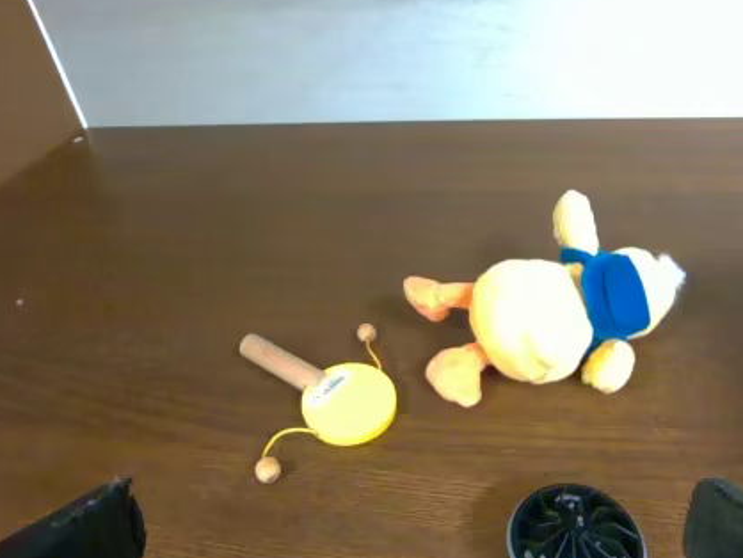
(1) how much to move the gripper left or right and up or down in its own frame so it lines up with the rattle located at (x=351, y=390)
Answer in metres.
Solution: Left 0.036 metres / down 0.102 metres.
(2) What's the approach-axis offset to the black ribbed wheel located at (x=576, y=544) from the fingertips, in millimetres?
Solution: 86 millimetres.
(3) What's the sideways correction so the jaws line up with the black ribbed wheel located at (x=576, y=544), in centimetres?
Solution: Right 6.0 centimetres.
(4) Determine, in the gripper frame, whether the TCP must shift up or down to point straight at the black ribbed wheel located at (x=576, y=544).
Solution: Down.
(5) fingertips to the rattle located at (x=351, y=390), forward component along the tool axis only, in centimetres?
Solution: 18.7 centimetres.
